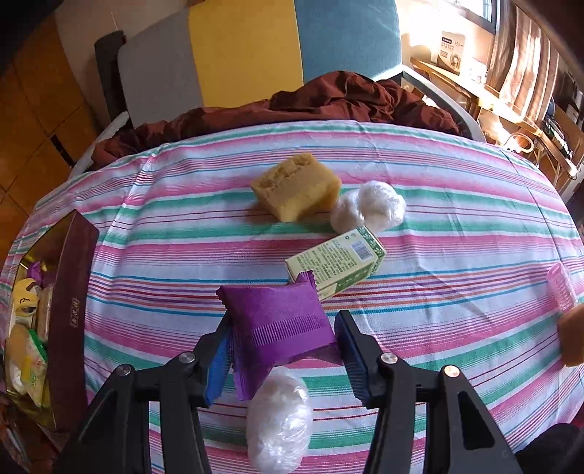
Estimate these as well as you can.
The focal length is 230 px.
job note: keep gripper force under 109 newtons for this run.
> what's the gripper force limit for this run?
under 109 newtons
> How far is the dark red blanket located at <329, 98> from where the picture was taken in mm? No need to be exact.
369mm.
> How far does the point at <291, 321> lie from the point of view of this shot in mm? No need to be exact.
93mm.
> Depth to the yellow sponge block located at <296, 190>, please. [mm] No need to be exact.
193mm.
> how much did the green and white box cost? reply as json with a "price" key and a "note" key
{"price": null, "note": "can't tell the price from the photo"}
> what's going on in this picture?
a black gripper is holding a shiny purple item over a bed with striped covers, with a few other small items lying around.
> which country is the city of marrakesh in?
marrakesh is in morocco.
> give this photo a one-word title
bedtop
> Judge whether the purple packet located at <281, 328> lies more than 50mm away from the camera. (yes/no)
Yes.
